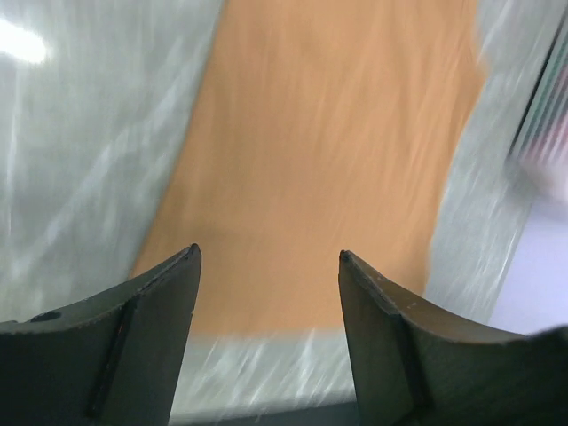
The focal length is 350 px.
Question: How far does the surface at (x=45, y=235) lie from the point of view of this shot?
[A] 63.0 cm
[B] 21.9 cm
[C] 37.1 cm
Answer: B

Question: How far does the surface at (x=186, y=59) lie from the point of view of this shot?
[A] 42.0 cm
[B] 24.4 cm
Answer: B

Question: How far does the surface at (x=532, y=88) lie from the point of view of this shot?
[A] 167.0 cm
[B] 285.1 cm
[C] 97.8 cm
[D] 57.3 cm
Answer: D

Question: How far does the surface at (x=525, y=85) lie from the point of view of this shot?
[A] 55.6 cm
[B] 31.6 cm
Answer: A

